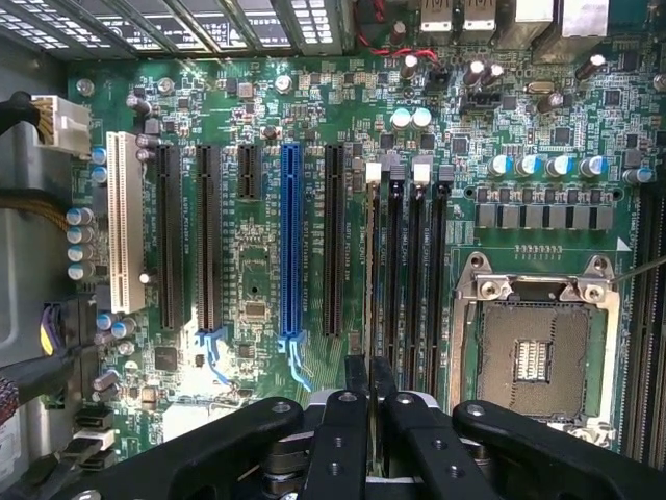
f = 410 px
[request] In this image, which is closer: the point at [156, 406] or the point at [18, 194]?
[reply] point at [18, 194]
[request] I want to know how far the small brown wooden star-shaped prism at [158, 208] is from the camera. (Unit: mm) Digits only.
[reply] Not in frame.
